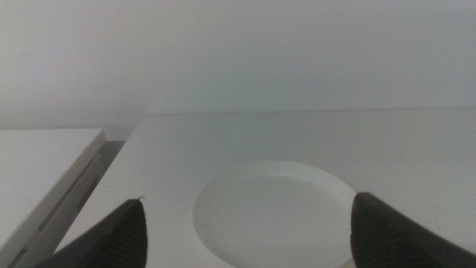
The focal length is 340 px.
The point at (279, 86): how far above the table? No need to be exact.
2 inches

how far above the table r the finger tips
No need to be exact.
7 inches

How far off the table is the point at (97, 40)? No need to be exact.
6 inches

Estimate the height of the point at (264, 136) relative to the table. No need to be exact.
0 inches

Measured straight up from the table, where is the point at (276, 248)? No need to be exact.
0 inches

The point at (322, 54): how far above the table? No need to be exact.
4 inches

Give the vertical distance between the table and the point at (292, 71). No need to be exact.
3 inches

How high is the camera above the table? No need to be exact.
10 inches

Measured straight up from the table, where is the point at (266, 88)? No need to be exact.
2 inches

